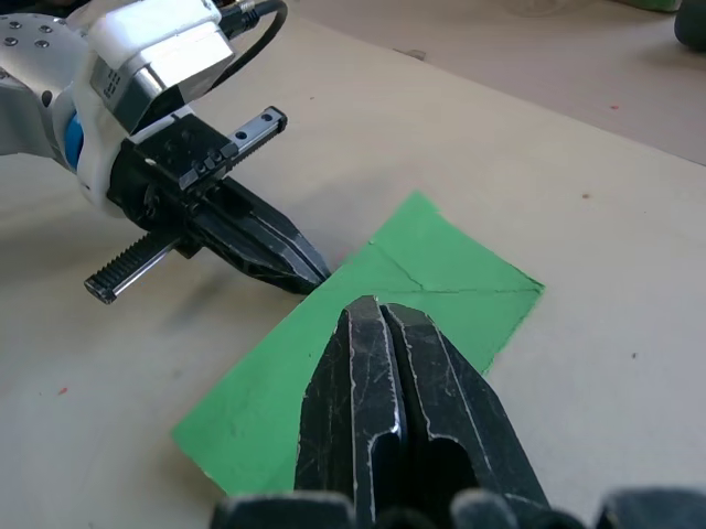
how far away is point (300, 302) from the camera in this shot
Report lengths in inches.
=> The depth is 7.8 inches.
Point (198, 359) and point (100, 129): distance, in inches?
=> ~4.1 inches
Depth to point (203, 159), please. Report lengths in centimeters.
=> Point (203, 159) sits about 18.6 centimeters away.
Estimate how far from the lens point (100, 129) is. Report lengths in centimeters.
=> It's about 17.5 centimeters away.
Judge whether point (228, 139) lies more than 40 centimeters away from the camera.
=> no
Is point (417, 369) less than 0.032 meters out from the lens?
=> no
